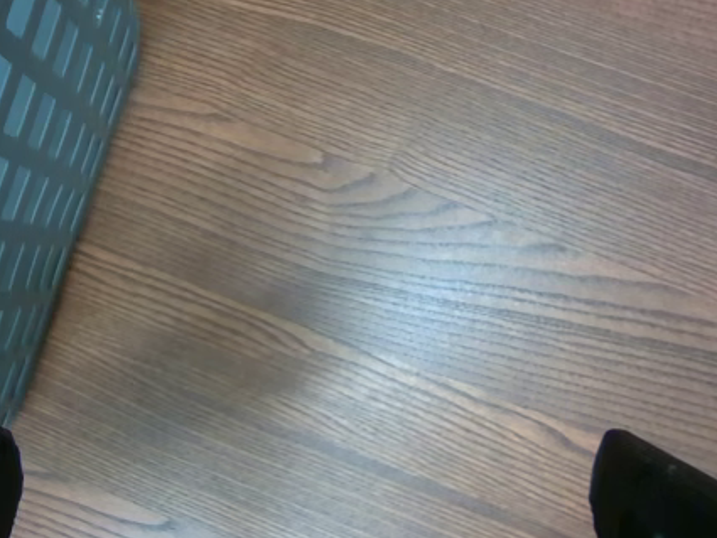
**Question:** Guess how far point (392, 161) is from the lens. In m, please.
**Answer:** 0.405 m from the camera.

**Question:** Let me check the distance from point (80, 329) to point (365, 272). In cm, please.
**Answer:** That's roughly 21.1 cm.

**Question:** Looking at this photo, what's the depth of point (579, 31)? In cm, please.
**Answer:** 42.4 cm from the camera.

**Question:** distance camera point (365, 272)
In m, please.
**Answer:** It's 0.400 m away.

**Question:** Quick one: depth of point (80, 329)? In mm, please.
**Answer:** Somewhere near 376 mm.

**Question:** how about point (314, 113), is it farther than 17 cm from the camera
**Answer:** Yes

